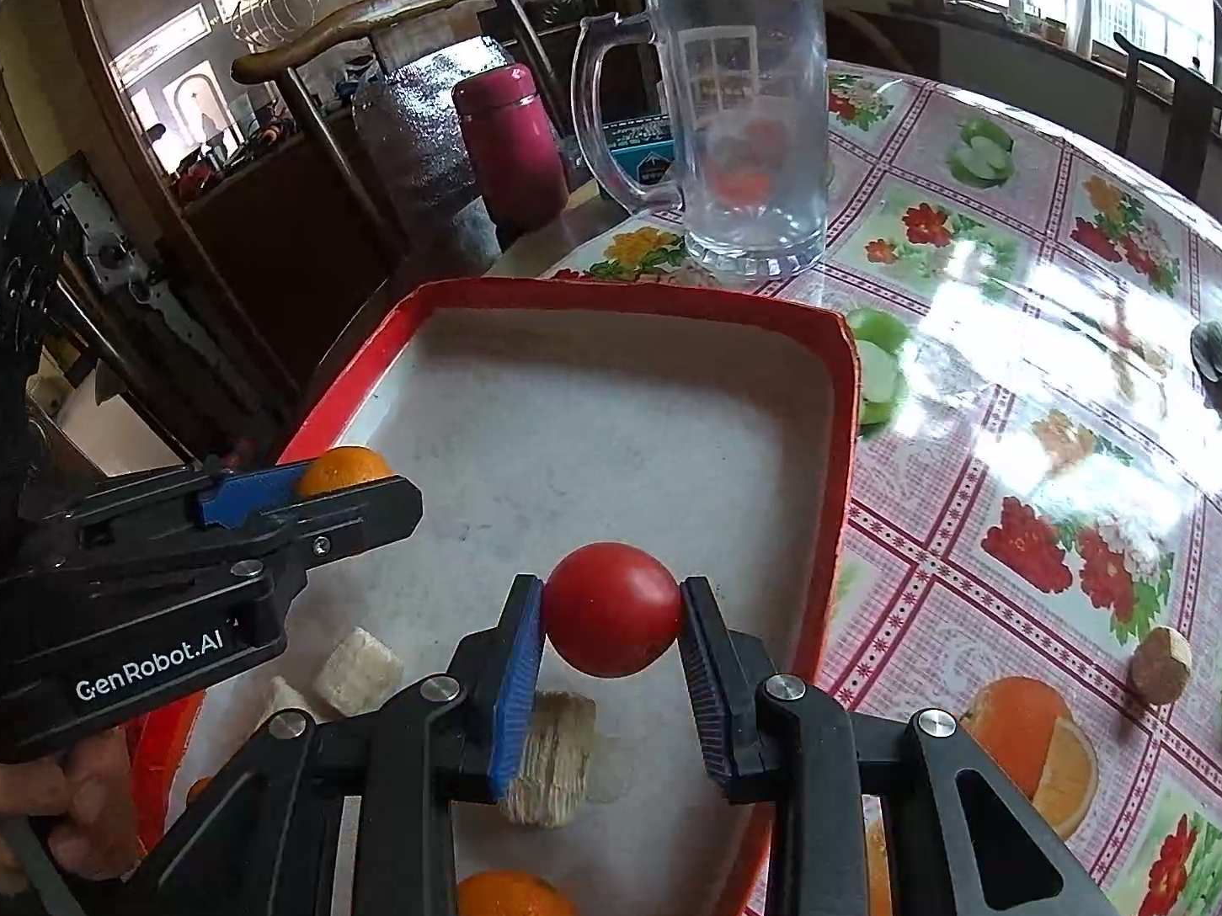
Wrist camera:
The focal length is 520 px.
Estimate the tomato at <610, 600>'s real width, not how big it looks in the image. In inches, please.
1.2

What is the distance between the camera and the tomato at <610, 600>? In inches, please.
4.2

